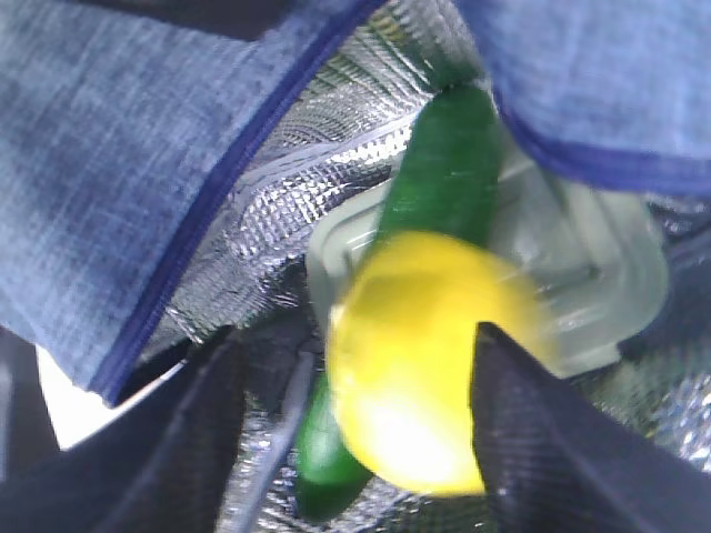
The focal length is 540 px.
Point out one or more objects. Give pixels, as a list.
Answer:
- yellow lemon (422, 355)
- lunch box (589, 268)
- dark green cucumber (450, 167)

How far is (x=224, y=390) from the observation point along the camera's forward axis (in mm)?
100

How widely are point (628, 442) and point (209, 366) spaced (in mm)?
66

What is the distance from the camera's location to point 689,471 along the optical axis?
0.067m

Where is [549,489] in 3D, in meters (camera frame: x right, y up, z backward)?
(0.025, -0.032, -0.073)

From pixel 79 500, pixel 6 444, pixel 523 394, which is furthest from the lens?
pixel 6 444

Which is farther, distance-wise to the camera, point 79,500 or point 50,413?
point 50,413

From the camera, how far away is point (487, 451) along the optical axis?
0.102 meters

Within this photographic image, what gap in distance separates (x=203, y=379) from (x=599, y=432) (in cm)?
6.2

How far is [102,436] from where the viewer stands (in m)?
0.075

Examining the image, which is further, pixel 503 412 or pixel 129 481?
pixel 503 412

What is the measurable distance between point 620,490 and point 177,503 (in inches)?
2.26

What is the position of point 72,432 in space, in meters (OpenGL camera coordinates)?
(-0.198, -0.128, -0.381)

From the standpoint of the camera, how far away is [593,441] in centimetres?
7.5

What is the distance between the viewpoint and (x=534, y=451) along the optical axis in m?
0.079

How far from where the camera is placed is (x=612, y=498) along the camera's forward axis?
0.061 metres

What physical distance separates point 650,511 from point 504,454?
1.44 inches

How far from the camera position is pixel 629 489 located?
0.207ft
